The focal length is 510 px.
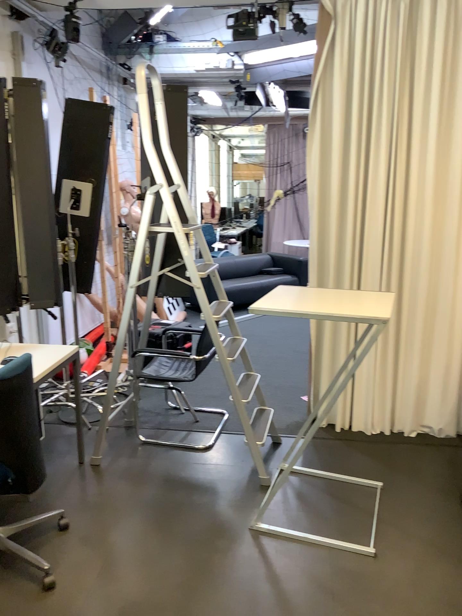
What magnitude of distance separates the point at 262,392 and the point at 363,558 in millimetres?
2077

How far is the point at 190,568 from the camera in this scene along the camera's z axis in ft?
7.23

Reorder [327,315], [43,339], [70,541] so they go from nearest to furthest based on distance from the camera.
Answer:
[327,315]
[70,541]
[43,339]

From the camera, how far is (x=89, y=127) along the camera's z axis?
138 inches

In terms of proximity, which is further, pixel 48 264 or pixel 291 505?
pixel 48 264

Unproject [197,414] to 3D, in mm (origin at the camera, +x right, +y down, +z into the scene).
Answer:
(-238, 821, 3729)

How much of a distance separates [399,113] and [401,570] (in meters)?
2.42

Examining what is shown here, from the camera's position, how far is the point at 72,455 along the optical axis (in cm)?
314

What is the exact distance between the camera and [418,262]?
317 cm

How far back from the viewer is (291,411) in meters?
3.89

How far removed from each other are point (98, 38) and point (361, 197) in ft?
7.98

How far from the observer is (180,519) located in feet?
8.29

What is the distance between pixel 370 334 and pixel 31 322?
206 centimetres

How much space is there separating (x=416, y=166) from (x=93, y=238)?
7.13ft

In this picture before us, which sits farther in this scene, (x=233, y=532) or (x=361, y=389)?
(x=361, y=389)

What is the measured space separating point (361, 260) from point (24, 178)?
2.11 metres

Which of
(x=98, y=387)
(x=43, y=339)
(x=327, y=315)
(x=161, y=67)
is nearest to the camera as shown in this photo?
(x=327, y=315)

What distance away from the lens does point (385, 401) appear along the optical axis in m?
3.40

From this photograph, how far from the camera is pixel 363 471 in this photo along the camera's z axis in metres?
2.94

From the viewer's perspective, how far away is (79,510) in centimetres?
260

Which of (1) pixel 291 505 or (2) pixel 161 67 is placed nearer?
(1) pixel 291 505

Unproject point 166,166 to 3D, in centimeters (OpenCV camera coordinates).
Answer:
(-36, -77, 292)

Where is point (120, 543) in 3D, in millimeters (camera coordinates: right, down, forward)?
(-505, 1116, 2355)
